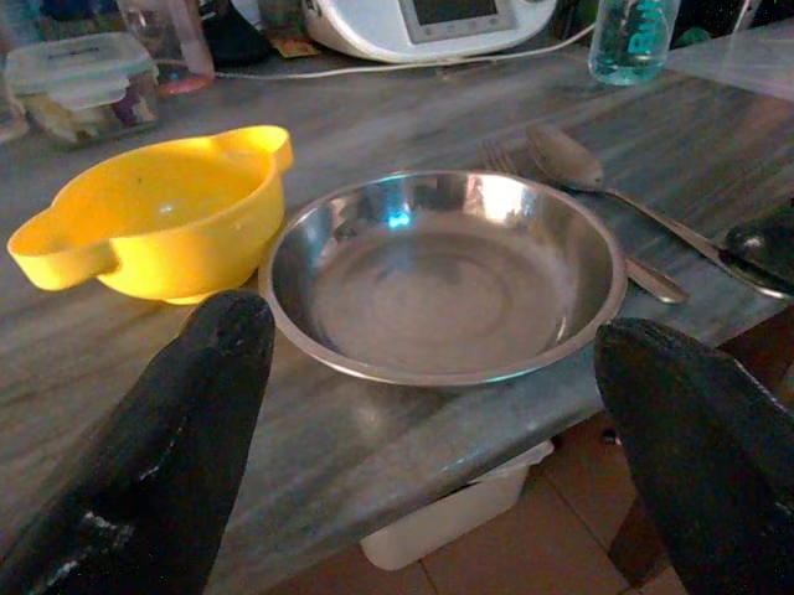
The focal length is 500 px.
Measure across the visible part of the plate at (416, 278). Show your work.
Actual size ≈ 15.4 cm
Edges: (259, 278), (625, 278)
Size in the image = 625 - 259 = 366 px
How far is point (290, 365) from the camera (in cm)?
21.6
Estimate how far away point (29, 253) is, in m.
0.20
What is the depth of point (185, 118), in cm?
47.0
